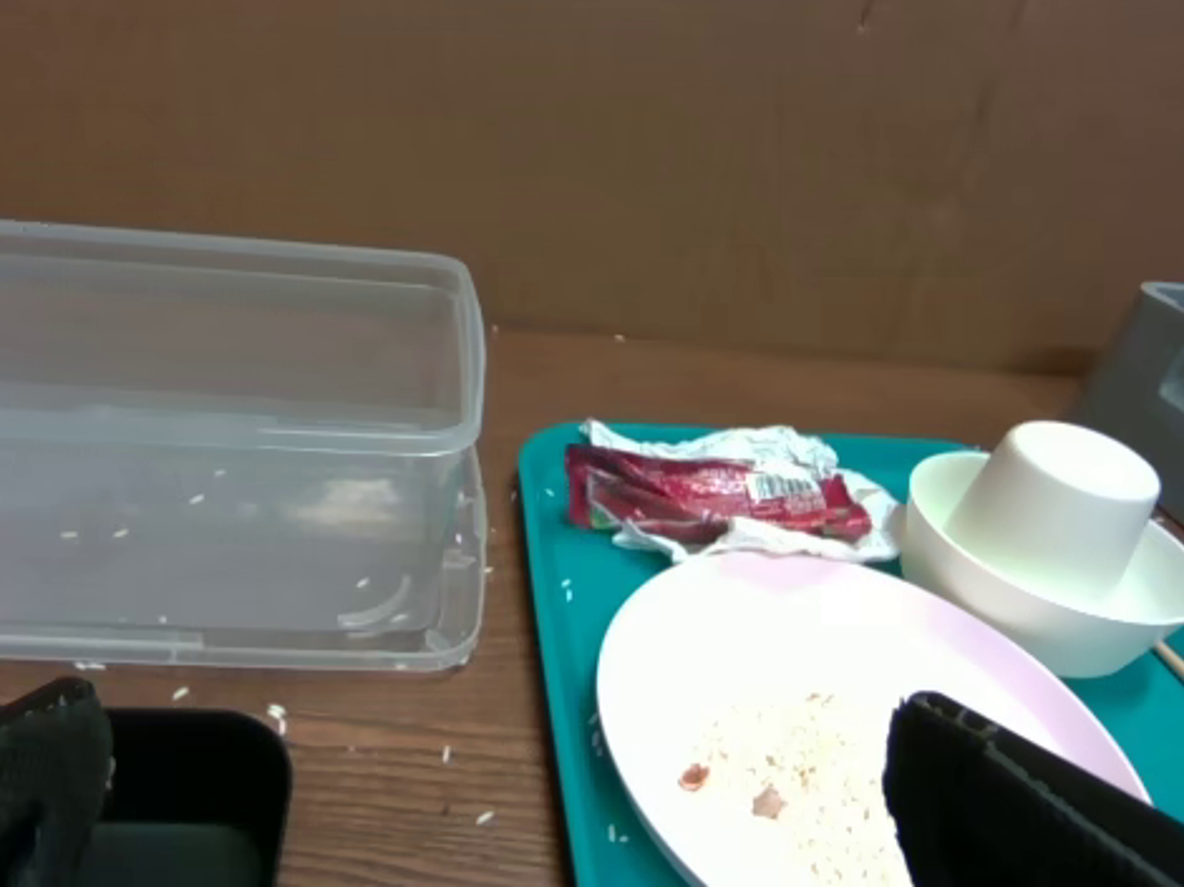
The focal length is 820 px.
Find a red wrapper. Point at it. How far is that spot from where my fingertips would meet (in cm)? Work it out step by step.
Where the fingertips would meet: pixel (493, 724), depth ≈ 9.5 cm
Red wrapper: pixel (676, 497), depth ≈ 37.6 cm
Ahead = object depth - fingertip depth = 37.6 - 9.5 = 28.1 cm
Right of the fingertips ≈ 8.1 cm
Down from the fingertips ≈ -0.5 cm
Total distance = sqrt(ahead^2 + right^2 + down^2) = sqrt(28.1^2 + 8.1^2 + (-0.5)^2) = 29.2 cm
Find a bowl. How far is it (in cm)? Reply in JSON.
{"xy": [1084, 636], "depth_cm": 31.8}
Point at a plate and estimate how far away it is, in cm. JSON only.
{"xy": [746, 626], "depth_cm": 33.8}
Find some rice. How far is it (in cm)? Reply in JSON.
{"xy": [782, 787], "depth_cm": 27.6}
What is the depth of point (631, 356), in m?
0.592
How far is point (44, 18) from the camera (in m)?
0.514
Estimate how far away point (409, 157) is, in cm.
55.7
